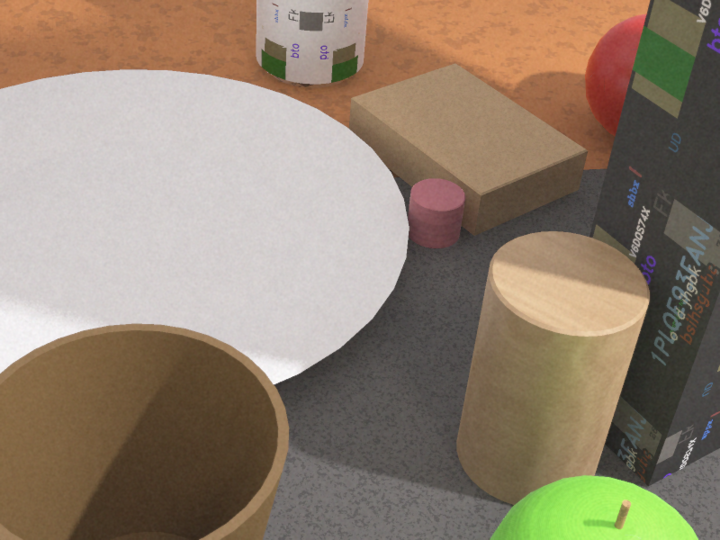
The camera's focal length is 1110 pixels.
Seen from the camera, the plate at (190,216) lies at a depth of 51.0 centimeters.
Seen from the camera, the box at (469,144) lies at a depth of 53.6 centimeters.
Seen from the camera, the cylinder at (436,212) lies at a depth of 49.8 centimeters.
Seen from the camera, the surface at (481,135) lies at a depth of 54.3 centimeters.
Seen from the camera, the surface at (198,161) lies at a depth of 54.5 centimeters.
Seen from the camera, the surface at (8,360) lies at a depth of 42.2 centimeters.
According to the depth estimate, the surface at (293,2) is 58.1 centimeters from the camera.
